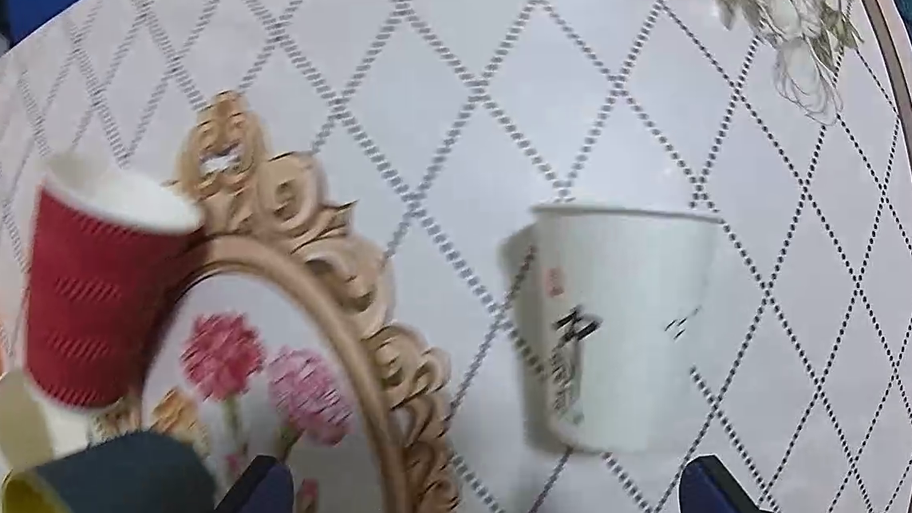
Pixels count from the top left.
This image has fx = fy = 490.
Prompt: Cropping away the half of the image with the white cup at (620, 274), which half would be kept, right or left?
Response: left

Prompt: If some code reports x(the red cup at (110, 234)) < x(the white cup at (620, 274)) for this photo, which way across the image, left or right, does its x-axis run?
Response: right

